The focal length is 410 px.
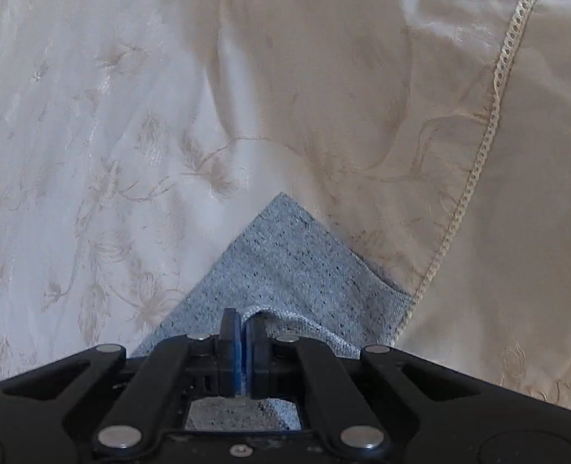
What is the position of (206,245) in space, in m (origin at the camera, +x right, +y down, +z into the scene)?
(-0.063, 0.010, 0.325)

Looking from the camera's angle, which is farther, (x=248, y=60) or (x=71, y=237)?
(x=71, y=237)

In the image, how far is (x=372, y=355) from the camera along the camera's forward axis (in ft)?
0.294

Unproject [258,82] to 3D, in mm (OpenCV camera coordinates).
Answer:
(-21, -123, 325)

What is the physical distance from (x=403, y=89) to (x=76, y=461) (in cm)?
24.4

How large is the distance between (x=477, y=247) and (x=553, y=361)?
78 millimetres

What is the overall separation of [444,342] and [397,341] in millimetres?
30

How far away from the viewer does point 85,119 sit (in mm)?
462

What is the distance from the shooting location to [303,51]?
0.288 m

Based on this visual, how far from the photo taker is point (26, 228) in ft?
1.494

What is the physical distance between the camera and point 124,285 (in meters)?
0.353

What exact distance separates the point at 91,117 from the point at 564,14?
484 mm

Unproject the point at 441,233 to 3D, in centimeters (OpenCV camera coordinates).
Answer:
(9.0, 0.1, 22.8)

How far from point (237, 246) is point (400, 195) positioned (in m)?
0.126

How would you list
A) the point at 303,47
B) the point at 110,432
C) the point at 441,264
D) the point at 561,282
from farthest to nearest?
the point at 303,47 → the point at 441,264 → the point at 561,282 → the point at 110,432

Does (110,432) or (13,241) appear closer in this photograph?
(110,432)

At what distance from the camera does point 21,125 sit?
0.587m

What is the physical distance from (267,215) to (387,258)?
0.316ft

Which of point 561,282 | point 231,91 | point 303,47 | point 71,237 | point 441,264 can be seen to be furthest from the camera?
point 71,237

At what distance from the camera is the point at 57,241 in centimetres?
41.3

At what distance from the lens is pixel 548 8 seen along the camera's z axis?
144mm

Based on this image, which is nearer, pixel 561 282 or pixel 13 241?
pixel 561 282

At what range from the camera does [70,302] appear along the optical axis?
14.88 inches
